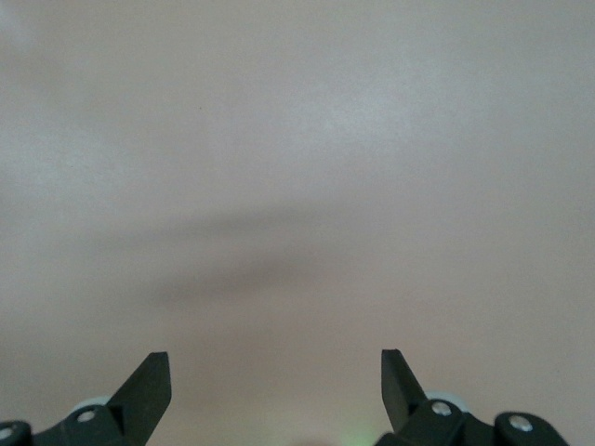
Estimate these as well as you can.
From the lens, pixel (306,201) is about 619 mm away.
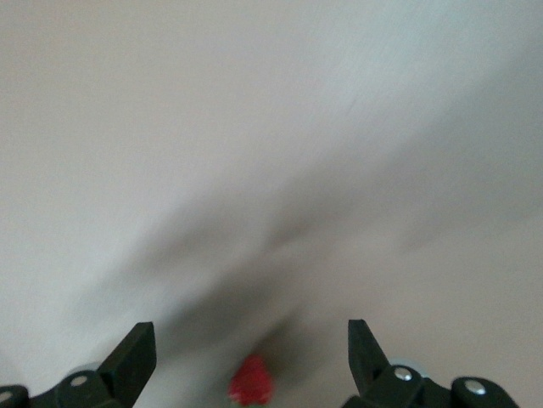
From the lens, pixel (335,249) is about 223 mm away.
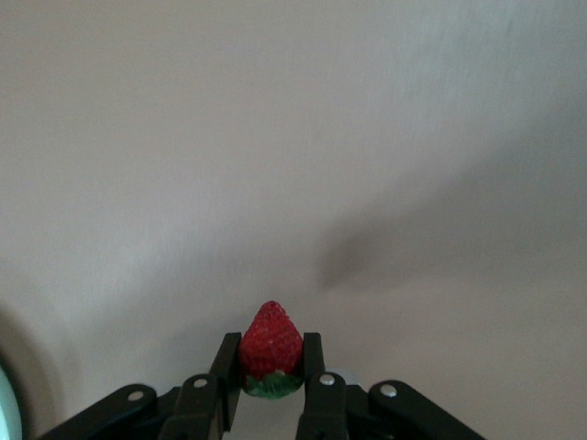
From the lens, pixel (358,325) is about 223 mm away.
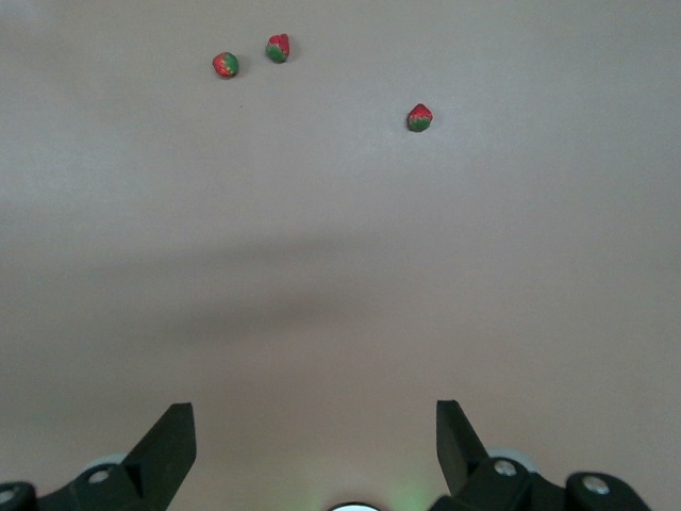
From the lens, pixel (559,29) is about 556 mm away.
